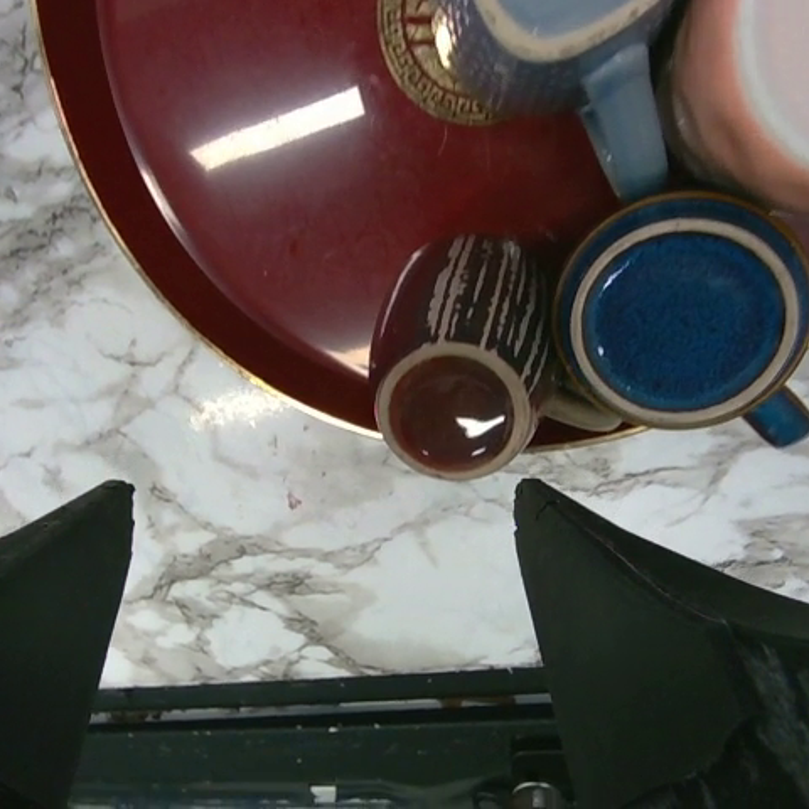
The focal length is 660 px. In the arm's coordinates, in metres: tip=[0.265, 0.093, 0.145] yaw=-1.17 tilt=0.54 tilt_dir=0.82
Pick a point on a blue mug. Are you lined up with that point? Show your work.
Blue mug: at (686, 304)
Where the gripper would land: (409, 340)
Offset right in the image ≈ 0.079 m
Offset up in the image ≈ 0.037 m
Image right, in the arm's axes = (cos(yaw), sin(yaw)) = (cos(-1.17), sin(-1.17)) = (0.390, -0.921)
Image up, in the arm's axes = (-sin(yaw), cos(yaw)) = (0.921, 0.390)
Move = offset right × image right + offset up × image up = 0.079 × (0.390, -0.921) + 0.037 × (0.921, 0.390) = (0.065, -0.058) m
New position = tip + move = (0.265, 0.093) + (0.065, -0.058) = (0.330, 0.035) m
Distance to move = √(0.065² + (-0.058)²) = 0.087 m
Lined up (within 0.02 m)? 0.087 ≥ 0.02, so no
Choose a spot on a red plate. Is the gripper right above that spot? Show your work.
Red plate: at (297, 169)
Where the gripper would land: (409, 340)
Offset right in the image ≈ -0.043 m
Offset up in the image ≈ 0.065 m
Image right, in the arm's axes = (cos(yaw), sin(yaw)) = (cos(-1.17), sin(-1.17)) = (0.390, -0.921)
Image up, in the arm's axes = (-sin(yaw), cos(yaw)) = (0.921, 0.390)
Move = offset right × image right + offset up × image up = -0.043 × (0.390, -0.921) + 0.065 × (0.921, 0.390) = (0.043, 0.065) m
New position = tip + move = (0.265, 0.093) + (0.043, 0.065) = (0.308, 0.158) m
Distance to move = √(0.043² + 0.065²) = 0.078 m
Lined up (within 0.02 m)? 0.078 ≥ 0.02, so no
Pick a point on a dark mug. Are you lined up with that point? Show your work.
Dark mug: at (466, 371)
Where the gripper would land: (409, 340)
Offset right in the image ≈ 0.028 m
Offset up in the image ≈ 0.017 m (as if seen from straight overhead; perspective puts the point's pixel below the landing spot)
Image right, in the arm's axes = (cos(yaw), sin(yaw)) = (cos(-1.17), sin(-1.17)) = (0.390, -0.921)
Image up, in the arm's axes = (-sin(yaw), cos(yaw)) = (0.921, 0.390)
Move = offset right × image right + offset up × image up = 0.028 × (0.390, -0.921) + 0.017 × (0.921, 0.390) = (0.027, -0.019) m
New position = tip + move = (0.265, 0.093) + (0.027, -0.019) = (0.292, 0.074) m
Distance to move = √(0.027² + (-0.019)²) = 0.033 m
Lined up (within 0.02 m)? 0.033 ≥ 0.02, so no
